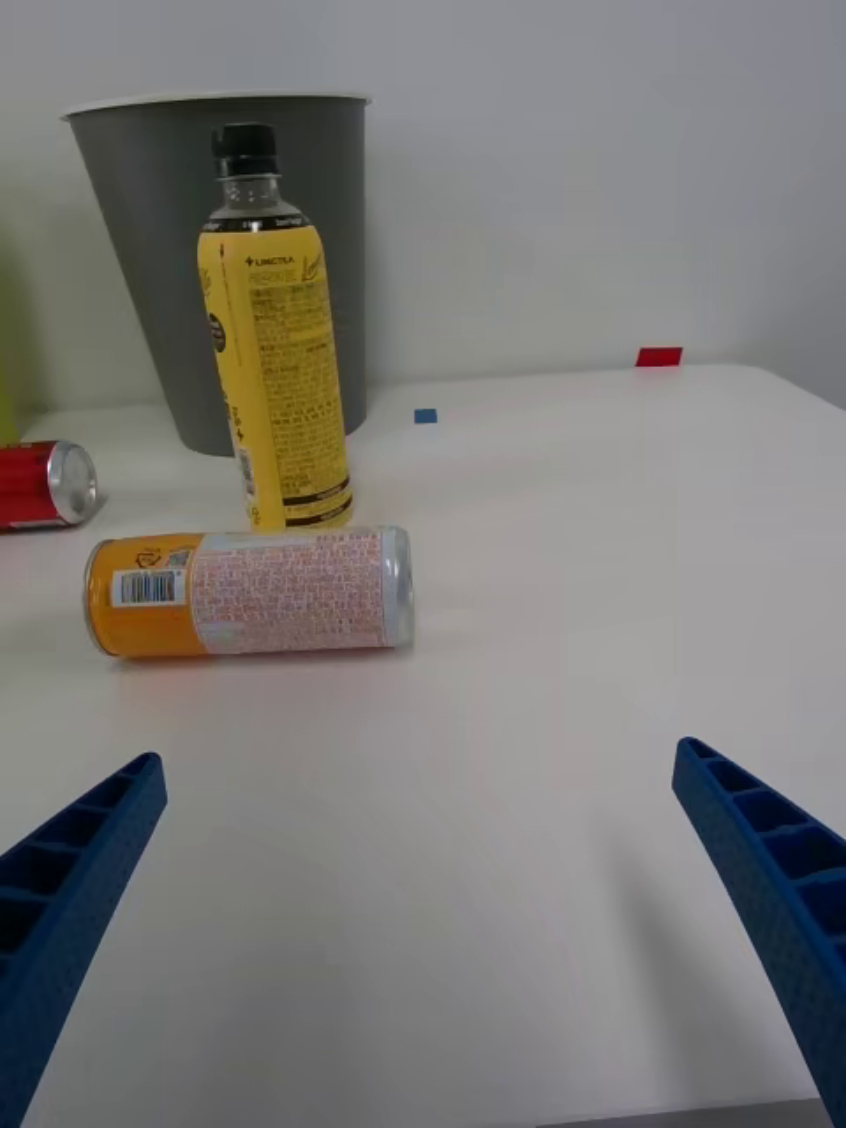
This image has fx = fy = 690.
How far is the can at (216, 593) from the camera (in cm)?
28.0
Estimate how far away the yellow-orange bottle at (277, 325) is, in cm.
35.1
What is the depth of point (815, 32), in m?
0.548
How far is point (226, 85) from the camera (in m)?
0.545
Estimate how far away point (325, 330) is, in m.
0.360
